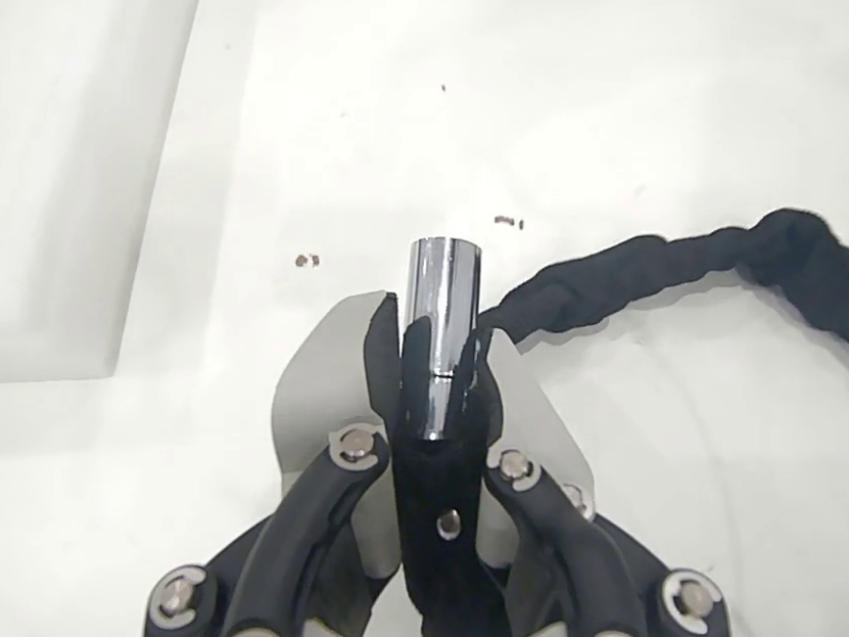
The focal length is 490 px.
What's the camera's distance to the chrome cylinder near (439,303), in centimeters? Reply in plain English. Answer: The chrome cylinder near (439,303) appears at a camera distance of 12.6 cm.
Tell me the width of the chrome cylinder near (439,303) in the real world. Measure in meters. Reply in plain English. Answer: A gripper closing on the chrome cylinder near (439,303) needs an opening of about 0.017 m.
